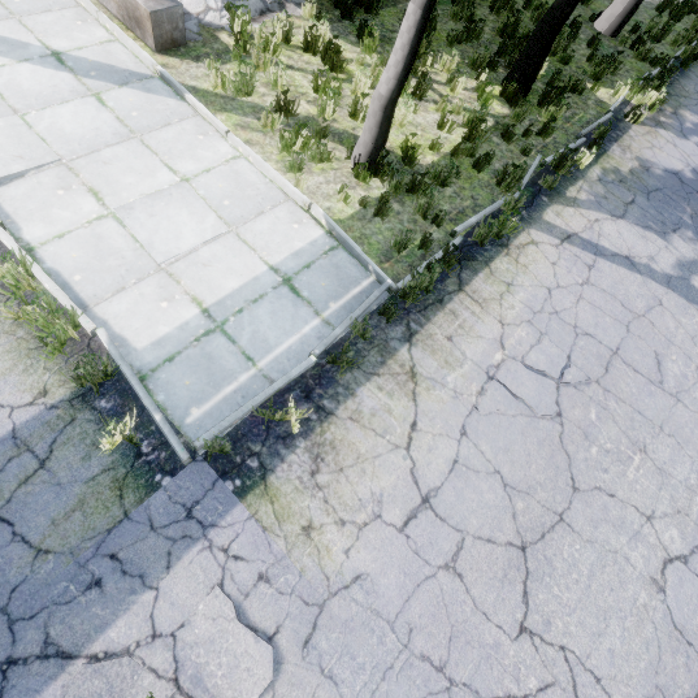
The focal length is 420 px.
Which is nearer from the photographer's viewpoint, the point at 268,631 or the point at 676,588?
the point at 268,631

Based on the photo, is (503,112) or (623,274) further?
(503,112)

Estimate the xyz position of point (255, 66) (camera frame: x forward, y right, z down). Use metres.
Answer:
(6.13, -1.43, -4.33)

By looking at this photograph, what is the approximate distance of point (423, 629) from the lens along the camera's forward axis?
386 centimetres

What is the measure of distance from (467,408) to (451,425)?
31cm

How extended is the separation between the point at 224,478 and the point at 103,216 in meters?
3.43

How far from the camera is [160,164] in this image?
541 centimetres

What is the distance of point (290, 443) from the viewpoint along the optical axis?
4270mm

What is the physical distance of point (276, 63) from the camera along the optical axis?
22.9 ft

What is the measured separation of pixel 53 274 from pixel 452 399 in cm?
465

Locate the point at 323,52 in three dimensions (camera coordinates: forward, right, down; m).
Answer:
(7.15, -0.46, -5.30)

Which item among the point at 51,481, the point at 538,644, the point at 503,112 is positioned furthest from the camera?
the point at 503,112

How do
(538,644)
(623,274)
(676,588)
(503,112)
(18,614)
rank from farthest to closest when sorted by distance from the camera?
(503,112) > (623,274) > (676,588) > (538,644) > (18,614)

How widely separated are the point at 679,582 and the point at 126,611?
548cm

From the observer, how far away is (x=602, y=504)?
190 inches

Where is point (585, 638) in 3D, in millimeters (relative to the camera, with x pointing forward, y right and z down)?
(4173, 2270, 2767)

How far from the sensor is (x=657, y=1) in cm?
1322

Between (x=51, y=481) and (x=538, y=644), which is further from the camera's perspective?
(x=538, y=644)

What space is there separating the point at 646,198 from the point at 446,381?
6251 mm

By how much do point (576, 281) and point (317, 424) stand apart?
4653 mm

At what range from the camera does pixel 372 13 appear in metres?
8.41

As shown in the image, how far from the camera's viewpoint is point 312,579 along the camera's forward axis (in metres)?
3.82

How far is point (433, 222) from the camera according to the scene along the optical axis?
20.1 feet
